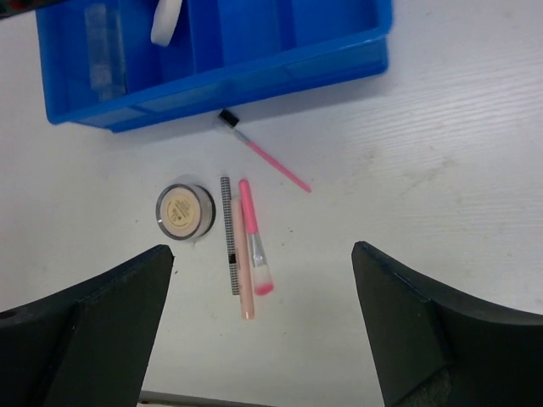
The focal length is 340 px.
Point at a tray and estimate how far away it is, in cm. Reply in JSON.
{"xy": [254, 68], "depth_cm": 26.4}
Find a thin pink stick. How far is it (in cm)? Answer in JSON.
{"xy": [273, 162], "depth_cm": 34.8}
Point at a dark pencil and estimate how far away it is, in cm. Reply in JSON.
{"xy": [227, 233], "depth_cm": 36.3}
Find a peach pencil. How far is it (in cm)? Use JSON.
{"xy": [243, 271], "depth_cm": 35.7}
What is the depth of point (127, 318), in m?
0.104
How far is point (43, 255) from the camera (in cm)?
47.6
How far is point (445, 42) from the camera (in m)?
0.290
